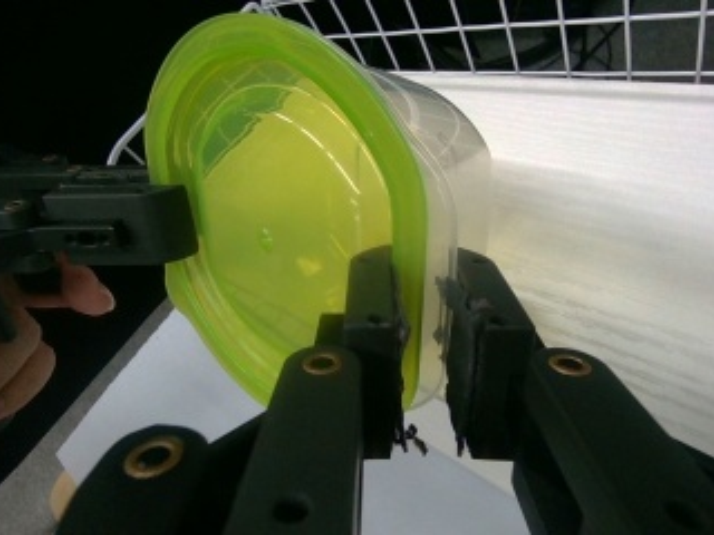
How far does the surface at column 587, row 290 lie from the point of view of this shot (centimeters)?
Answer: 18.1
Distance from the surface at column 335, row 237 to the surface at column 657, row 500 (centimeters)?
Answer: 9.8
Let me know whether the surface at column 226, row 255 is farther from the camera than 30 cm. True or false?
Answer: false
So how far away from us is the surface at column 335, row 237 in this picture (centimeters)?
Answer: 13.2
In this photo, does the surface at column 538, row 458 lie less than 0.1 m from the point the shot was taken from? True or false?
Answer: true
